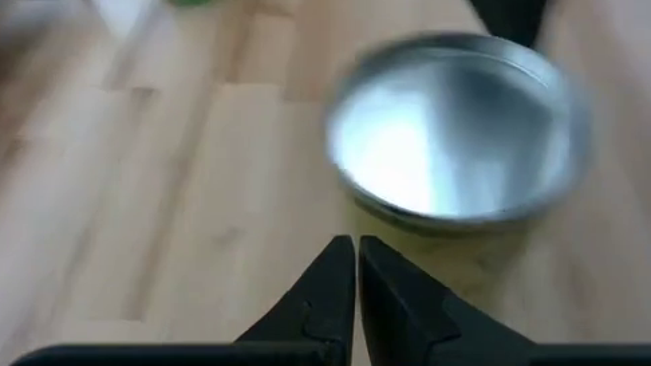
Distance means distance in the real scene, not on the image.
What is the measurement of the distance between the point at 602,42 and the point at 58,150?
342mm

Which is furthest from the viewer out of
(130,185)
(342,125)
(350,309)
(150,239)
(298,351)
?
(130,185)

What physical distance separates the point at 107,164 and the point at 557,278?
242 mm

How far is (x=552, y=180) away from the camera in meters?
0.101

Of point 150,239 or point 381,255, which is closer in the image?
point 381,255

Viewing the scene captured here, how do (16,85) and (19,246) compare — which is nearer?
(19,246)

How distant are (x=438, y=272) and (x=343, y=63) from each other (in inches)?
5.99

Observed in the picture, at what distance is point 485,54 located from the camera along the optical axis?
0.419ft

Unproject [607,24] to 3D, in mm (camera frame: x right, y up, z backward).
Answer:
(179, 100, -276)

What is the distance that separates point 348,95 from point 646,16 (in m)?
0.263

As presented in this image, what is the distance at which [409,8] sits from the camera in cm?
31.0

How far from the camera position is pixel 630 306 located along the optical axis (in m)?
0.175

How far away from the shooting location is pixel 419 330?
0.062m

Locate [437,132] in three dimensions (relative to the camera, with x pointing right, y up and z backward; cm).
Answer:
(2.9, 1.3, -11.4)

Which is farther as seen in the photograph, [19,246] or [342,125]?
[19,246]

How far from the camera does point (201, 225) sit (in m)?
0.220

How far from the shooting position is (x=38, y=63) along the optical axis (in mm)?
321

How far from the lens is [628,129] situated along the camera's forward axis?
22.7cm

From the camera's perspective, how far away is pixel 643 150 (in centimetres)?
21.8

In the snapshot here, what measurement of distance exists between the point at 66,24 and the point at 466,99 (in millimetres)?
358

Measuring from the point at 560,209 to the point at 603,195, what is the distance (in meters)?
0.023

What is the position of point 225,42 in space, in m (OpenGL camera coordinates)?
(-0.072, 0.101, -0.310)

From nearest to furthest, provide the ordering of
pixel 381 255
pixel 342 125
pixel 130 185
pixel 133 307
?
1. pixel 381 255
2. pixel 342 125
3. pixel 133 307
4. pixel 130 185
